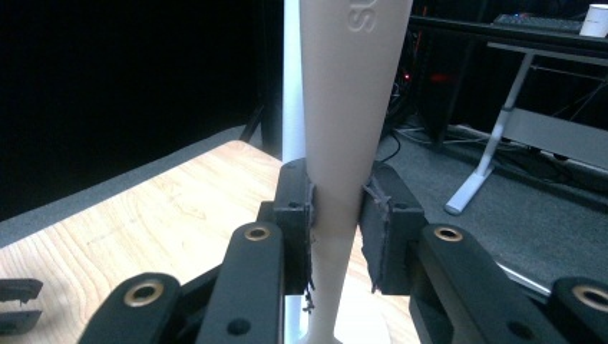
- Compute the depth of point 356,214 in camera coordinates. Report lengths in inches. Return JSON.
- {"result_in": 3.8}
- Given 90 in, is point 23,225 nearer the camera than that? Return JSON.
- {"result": true}
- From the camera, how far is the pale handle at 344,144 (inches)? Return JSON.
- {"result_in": 3.1}
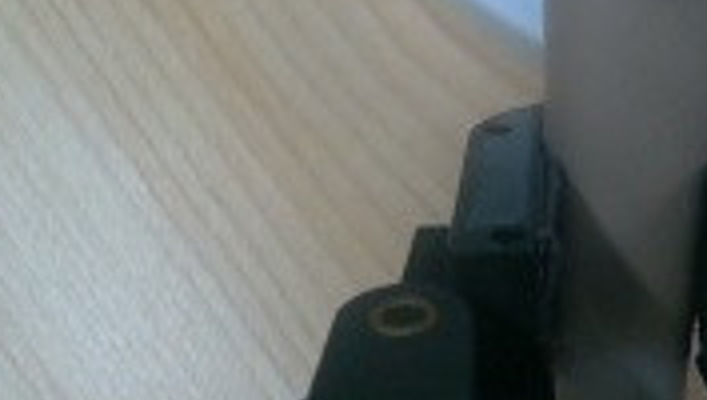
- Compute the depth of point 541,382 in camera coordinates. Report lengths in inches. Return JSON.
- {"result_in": 3.1}
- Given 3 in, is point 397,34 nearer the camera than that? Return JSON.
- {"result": false}
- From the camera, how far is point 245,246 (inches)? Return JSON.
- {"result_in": 6.7}
